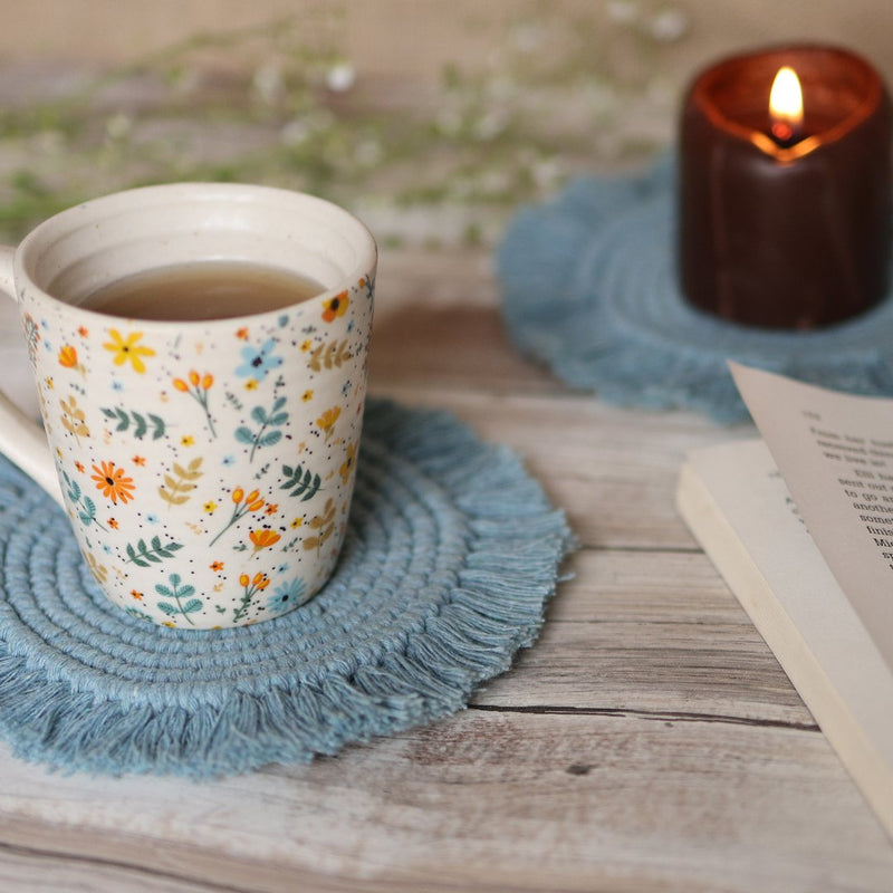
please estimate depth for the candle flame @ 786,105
about 54.9 centimetres
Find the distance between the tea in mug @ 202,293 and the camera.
about 43.5 centimetres
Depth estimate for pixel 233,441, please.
about 39.5 centimetres
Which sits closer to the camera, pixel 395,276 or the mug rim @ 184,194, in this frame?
the mug rim @ 184,194
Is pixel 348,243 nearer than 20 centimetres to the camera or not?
no
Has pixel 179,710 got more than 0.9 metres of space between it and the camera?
no
